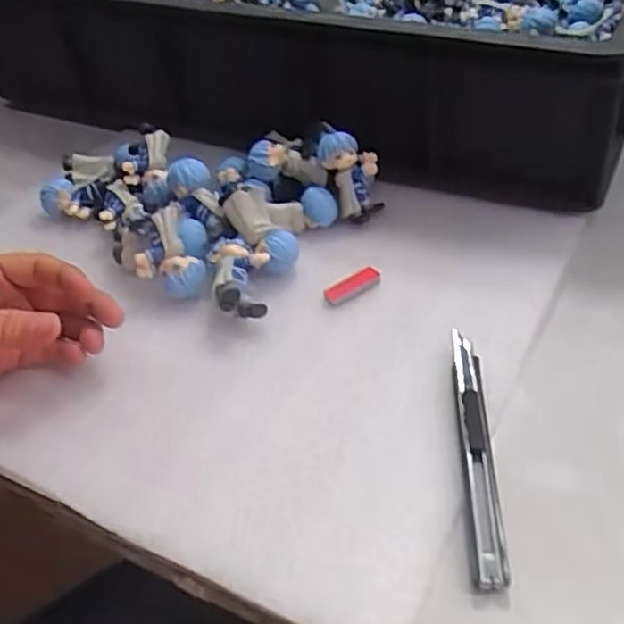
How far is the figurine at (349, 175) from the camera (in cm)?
47.3
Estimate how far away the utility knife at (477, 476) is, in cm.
33.1
